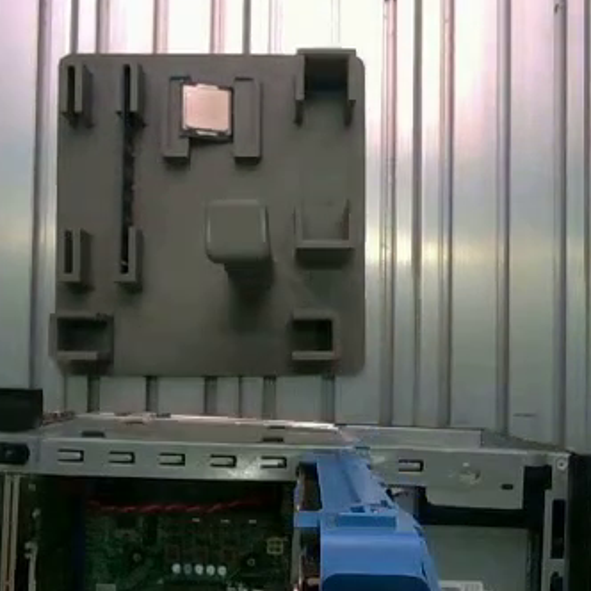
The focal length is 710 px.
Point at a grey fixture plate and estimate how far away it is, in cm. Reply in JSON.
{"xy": [155, 310], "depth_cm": 47.4}
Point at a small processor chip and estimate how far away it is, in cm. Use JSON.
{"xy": [209, 107], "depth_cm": 46.9}
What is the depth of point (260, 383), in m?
0.483
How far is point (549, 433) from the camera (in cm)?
48.6
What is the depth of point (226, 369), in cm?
47.6
